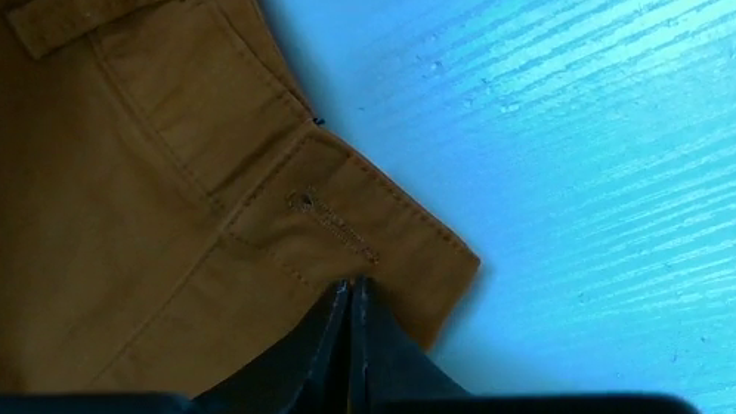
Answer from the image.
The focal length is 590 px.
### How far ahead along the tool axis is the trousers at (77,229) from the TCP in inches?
1.1 inches.

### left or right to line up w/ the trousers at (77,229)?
Left.

